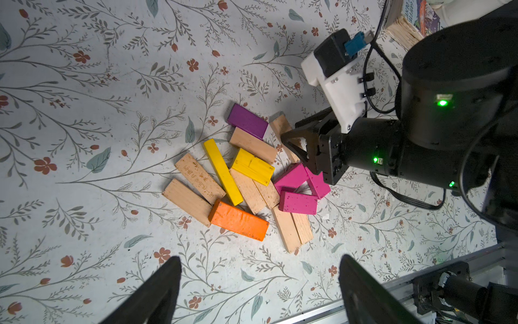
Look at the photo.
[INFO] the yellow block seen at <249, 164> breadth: 0.028 m
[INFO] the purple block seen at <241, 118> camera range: 0.269 m
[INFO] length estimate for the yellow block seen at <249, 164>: 0.058 m
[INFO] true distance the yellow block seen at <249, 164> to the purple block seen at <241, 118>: 0.066 m
